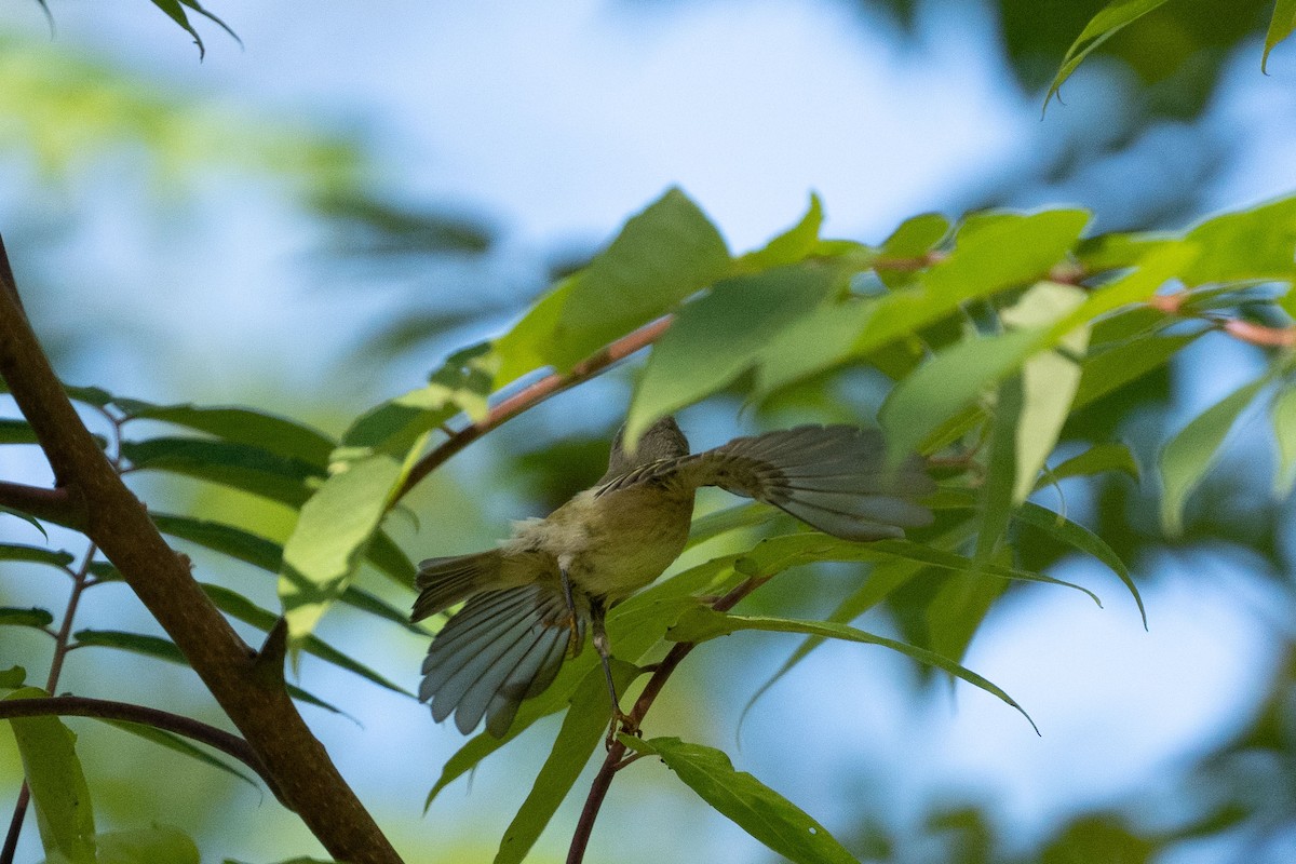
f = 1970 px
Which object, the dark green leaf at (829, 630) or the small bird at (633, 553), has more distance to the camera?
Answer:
small bird
